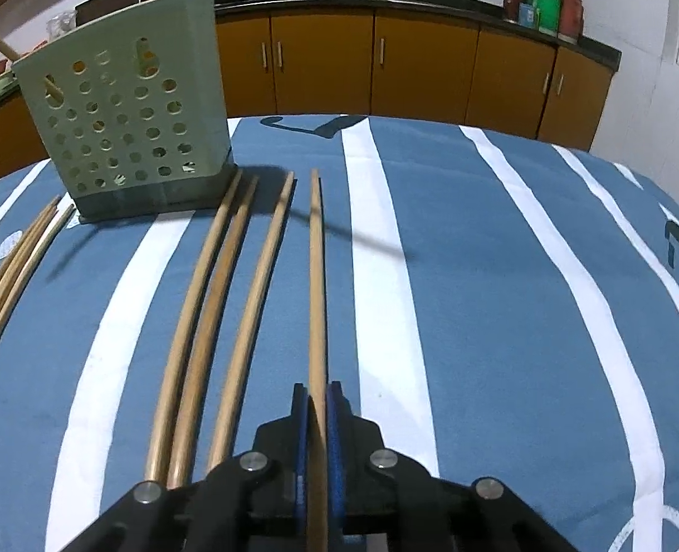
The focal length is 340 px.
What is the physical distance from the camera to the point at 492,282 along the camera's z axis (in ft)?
0.591

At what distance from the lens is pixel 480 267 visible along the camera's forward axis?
0.188 metres

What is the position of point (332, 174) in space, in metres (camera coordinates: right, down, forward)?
(-0.005, -0.077, 0.252)

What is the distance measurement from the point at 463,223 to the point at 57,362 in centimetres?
25.9

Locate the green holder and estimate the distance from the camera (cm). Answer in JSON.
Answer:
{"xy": [130, 115], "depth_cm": 16.2}

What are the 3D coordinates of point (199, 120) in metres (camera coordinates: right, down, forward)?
(-0.080, -0.094, 0.175)

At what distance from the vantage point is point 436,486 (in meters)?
0.062

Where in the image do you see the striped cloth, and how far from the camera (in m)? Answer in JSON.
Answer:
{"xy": [486, 337], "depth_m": 0.153}

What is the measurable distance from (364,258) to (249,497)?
0.470 ft

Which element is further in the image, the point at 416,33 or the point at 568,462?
the point at 416,33

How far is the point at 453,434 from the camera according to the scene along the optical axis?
0.120 meters

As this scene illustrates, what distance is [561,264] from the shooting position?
0.642 feet

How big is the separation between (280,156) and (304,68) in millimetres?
1159

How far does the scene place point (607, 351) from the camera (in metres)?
0.148

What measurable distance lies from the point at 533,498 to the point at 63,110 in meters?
0.324

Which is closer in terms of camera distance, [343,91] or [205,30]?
[205,30]

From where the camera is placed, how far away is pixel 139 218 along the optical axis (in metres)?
0.214

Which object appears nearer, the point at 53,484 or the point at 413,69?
the point at 53,484

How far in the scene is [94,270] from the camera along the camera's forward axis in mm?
177
